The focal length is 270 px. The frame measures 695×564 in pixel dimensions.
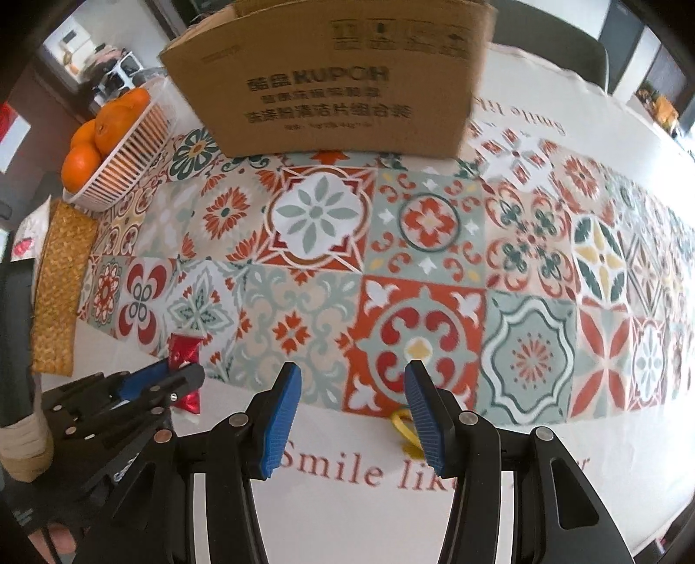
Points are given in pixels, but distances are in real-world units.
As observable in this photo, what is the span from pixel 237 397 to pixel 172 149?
1.119ft

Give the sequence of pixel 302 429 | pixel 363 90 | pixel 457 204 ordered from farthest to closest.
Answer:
pixel 457 204 > pixel 302 429 > pixel 363 90

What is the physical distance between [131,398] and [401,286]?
205mm

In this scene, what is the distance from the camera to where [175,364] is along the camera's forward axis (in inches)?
5.99

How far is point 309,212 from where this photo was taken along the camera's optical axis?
21.3cm

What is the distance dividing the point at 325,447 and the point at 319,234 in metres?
0.16

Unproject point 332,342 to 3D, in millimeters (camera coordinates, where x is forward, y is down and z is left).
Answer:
(188, 31, 13)

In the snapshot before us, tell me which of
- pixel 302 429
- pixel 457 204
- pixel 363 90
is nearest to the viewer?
pixel 363 90

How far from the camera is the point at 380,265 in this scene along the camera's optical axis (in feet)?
0.64

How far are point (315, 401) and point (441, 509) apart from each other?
0.13 m

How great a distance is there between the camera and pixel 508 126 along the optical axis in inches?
8.33

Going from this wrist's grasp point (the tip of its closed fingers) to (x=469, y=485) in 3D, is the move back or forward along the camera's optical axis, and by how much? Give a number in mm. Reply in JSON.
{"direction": "back", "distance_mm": 85}

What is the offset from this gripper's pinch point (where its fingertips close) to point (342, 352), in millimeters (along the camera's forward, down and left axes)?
(56, 1, 7)

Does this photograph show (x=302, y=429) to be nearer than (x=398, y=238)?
Yes

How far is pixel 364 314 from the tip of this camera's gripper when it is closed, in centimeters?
6.5

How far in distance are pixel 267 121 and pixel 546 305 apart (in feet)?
0.89

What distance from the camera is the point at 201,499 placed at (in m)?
0.17

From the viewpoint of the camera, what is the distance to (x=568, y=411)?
0.15 m

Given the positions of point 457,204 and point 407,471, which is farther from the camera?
point 457,204

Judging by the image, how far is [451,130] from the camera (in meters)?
0.17

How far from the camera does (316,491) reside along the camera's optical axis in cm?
16.4

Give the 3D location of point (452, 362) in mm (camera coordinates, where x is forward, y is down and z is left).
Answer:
(174, 44, -71)

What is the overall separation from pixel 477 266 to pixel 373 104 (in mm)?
143

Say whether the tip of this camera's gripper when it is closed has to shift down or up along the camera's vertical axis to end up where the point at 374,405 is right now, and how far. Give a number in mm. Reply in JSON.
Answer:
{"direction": "down", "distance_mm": 37}

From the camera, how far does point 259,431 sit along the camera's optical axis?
72mm

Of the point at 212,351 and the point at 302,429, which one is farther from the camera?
the point at 212,351

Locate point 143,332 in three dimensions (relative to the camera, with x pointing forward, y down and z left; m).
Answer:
(0.212, 0.035, 0.213)
